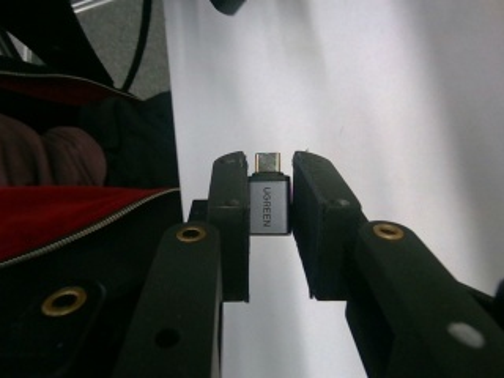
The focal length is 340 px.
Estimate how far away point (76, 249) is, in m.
0.247
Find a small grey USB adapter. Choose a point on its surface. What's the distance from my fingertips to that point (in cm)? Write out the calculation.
Where the fingertips would meet: at (271, 215), depth ≈ 11.2 cm
Small grey USB adapter: at (266, 181), depth ≈ 9.4 cm
Ahead = object depth − fingertip depth = 9.4 − 11.2 = -1.8 cm
Right of the fingertips ≈ -0.3 cm
Down from the fingertips ≈ -1.0 cm
Distance = √(ahead² + right² + down²) = √((-1.8)² + (-0.3)² + (-1.0)²) = 2.1 cm
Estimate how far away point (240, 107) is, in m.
0.278
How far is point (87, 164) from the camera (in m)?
0.323
